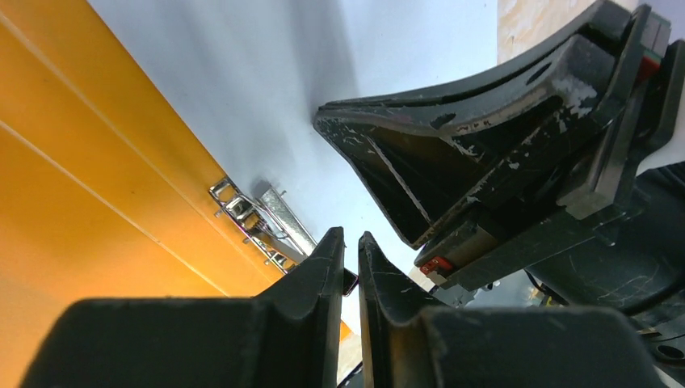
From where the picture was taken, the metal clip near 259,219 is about 18.2 centimeters away.
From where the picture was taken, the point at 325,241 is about 12.8 centimeters away.
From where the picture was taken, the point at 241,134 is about 15.6 centimeters away.
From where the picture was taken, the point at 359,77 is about 18.8 centimeters away.
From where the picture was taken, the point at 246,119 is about 15.4 centimeters away.
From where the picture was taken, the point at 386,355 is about 5.0 centimeters away.
